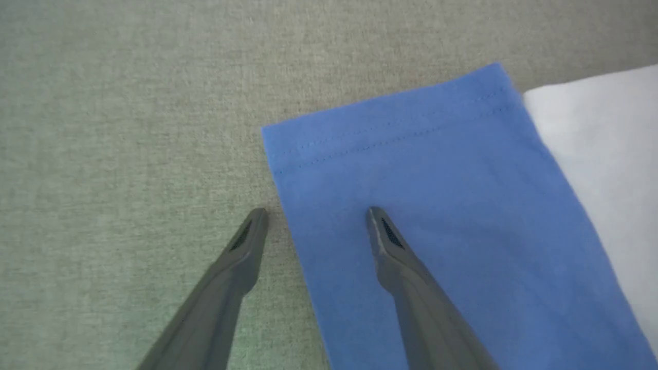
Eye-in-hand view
Operator: Estimate depth: point (309, 167). Give it in m.
Robot: approx. 0.108m
Operator: For the log: distance between point (523, 329) and point (504, 298), in m?
Robot: approx. 0.015m
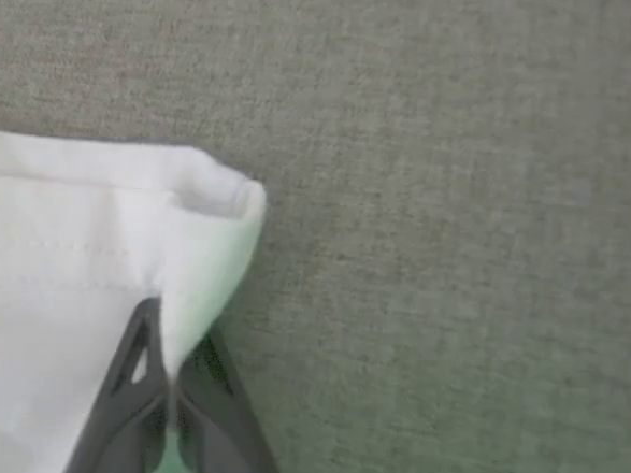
Operator: Estimate depth: point (354, 281). Give it in m.
Robot: approx. 0.126m
Operator: For the log: distance between point (287, 112) and point (517, 178), in m?
Robot: approx. 0.054m
